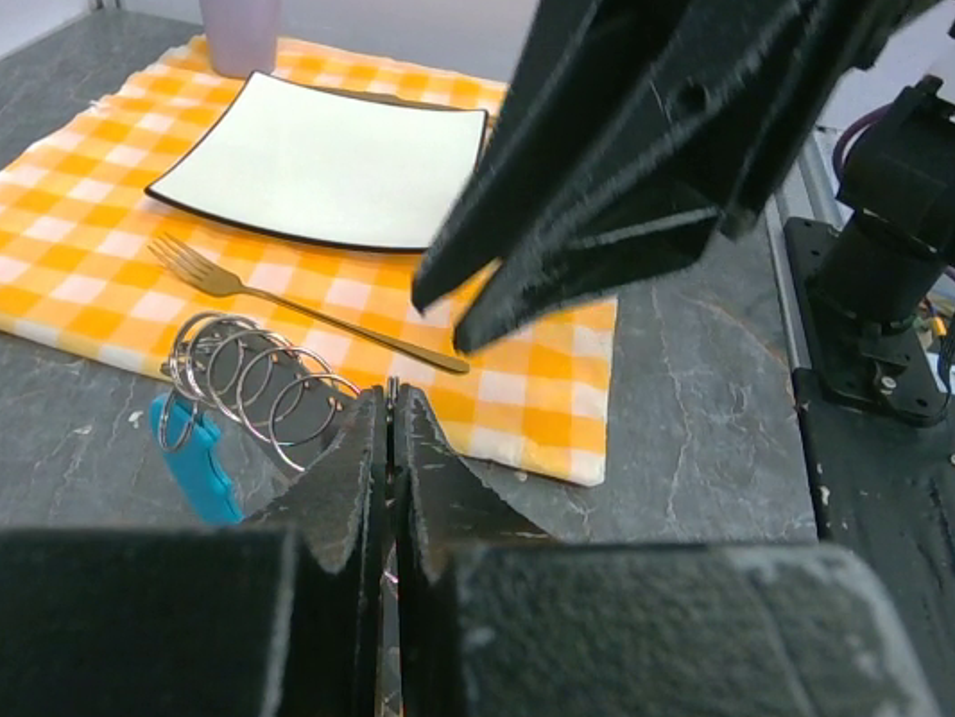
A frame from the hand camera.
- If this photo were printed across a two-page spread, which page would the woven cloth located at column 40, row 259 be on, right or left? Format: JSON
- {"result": "left"}
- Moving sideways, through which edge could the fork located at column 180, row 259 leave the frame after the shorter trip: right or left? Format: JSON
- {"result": "left"}
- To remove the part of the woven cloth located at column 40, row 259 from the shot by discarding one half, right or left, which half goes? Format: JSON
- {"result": "left"}
